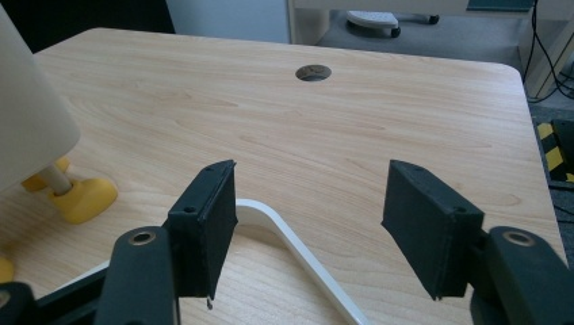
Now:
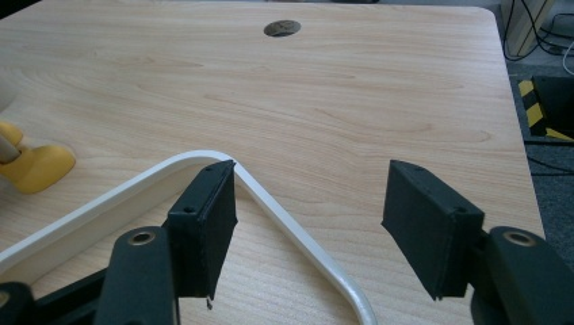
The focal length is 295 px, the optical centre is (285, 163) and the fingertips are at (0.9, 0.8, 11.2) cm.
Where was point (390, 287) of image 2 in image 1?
out of view
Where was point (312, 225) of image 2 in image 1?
[345, 280]
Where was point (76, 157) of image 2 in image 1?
[118, 190]
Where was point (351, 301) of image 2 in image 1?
out of view
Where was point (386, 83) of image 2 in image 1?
[415, 137]
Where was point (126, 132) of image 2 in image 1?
[165, 167]
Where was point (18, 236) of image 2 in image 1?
[63, 266]
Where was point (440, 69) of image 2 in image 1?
[468, 127]
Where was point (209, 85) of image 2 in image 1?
[243, 126]
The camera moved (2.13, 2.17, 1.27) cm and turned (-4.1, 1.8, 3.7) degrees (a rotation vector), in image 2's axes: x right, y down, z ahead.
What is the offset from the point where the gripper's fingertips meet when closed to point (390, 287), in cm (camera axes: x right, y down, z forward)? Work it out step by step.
In image 1: out of view, so can't triangulate
Depth ~ 16.1 cm
Right of the camera = (x - centre x) * depth / focal length = (390 - 285) * 16.1 / 295 = 5.7 cm
Down from the camera = (y - centre y) * depth / focal length = (287 - 163) * 16.1 / 295 = 6.8 cm
Offset = (right, down, depth) - fingertips = (5.7, 6.8, 16.1) - (0.9, 0.8, 11.2) = (4.8, 6.0, 4.9) cm
If I closed now, would that point be between the fingertips? no
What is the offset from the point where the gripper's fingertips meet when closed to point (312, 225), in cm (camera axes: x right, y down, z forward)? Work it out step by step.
In image 1: (345, 280)
Lens distortion: small
Without the rotation = (345, 280) rotated by (4.1, -1.8, -3.7) degrees = (341, 252)
Disparity in x = 341 - 312 = 29 px
Pixels from centre = 341 - 285 = 56 px
Depth = (focal length * move right - pixels from centre * move ahead) / disparity = (295 * 2.13 - 56 * 1.27) / 29 = (628.35 - 71.12) / 29 = 557.23 / 29 = 19.2 cm
Right of the camera = (x - centre x) * depth / focal length = (312 - 285) * 19.2 / 295 = 1.8 cm
Down from the camera = (y - centre y) * depth / focal length = (225 - 163) * 19.2 / 295 = 4.0 cm
Offset = (right, down, depth) - fingertips = (1.8, 4.0, 19.2) - (0.9, 0.8, 11.2) = (0.9, 3.2, 8.0) cm
If I closed now, would that point be between the fingertips? no
